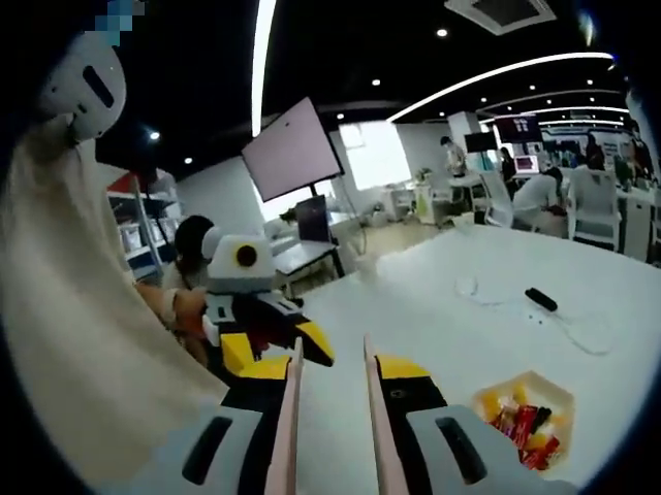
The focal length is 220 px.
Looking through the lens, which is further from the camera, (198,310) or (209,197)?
(209,197)

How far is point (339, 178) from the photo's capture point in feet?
16.195

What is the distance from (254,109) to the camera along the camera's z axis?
7.812 ft

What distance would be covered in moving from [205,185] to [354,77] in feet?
11.891

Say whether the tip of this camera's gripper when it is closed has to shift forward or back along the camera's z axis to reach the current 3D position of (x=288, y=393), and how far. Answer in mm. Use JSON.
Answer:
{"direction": "back", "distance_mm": 54}

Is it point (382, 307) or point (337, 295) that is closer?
point (382, 307)

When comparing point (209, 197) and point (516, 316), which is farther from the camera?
point (209, 197)

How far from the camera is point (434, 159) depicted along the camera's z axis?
17.477ft

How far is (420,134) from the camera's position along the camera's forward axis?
16.900ft

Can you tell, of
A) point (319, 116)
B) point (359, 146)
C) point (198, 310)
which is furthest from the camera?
point (359, 146)

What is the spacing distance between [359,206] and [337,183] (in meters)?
0.786

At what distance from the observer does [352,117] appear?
4.526m

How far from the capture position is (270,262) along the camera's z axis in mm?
240

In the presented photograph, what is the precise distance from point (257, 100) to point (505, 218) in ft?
10.000

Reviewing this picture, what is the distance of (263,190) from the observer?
113.2 cm

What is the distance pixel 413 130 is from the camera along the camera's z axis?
16.688 ft

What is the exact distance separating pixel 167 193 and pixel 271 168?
2.576 m

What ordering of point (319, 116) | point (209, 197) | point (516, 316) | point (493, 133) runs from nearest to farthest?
point (516, 316) < point (319, 116) < point (493, 133) < point (209, 197)

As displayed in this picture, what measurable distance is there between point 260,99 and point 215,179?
243.6 cm

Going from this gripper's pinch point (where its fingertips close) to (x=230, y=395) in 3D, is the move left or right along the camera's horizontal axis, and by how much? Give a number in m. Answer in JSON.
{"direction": "left", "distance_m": 0.051}

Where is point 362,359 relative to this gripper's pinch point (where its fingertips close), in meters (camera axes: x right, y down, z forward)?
(0.052, 0.181, 0.329)

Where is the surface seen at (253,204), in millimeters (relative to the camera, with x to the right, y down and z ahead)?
(-1669, -1058, 4251)

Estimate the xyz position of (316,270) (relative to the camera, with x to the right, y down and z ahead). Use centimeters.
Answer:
(-23.9, 20.8, 299.1)

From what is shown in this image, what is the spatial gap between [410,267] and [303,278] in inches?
87.68

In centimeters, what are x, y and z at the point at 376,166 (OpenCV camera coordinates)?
(105.5, -222.0, 506.9)

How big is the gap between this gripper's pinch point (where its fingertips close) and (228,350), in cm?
9.0

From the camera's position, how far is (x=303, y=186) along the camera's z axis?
95.1cm
